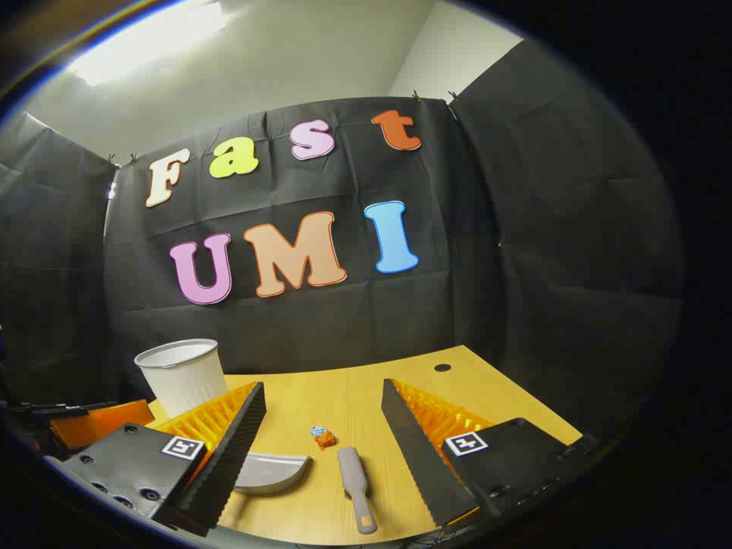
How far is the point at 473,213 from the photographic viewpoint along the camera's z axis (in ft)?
2.903

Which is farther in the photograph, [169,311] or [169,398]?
[169,311]

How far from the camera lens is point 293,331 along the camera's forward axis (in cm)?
79.1

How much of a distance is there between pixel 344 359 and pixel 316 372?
0.108 m

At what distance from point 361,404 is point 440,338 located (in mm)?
429

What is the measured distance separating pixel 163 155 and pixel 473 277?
1479 millimetres

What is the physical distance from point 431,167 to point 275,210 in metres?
0.619

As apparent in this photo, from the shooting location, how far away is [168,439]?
0.046 metres

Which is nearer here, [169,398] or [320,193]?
[169,398]

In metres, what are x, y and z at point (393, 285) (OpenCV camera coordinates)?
(0.094, 0.039, 0.836)

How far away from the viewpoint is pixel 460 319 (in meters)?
0.856

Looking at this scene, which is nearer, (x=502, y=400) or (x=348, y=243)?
(x=502, y=400)

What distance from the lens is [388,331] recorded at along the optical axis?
2.705 feet

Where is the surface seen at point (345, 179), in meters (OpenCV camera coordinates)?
(-0.057, -0.389, 0.848)

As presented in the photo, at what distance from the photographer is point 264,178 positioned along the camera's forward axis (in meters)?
0.821

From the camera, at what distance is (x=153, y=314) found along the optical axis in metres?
0.721

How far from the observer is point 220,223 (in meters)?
0.790

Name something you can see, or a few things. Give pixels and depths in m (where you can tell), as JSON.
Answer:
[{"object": "small grey broom", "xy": [353, 474]}, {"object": "dustpan", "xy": [269, 471]}, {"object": "white ribbed garbage bin", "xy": [181, 374], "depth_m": 0.319}]
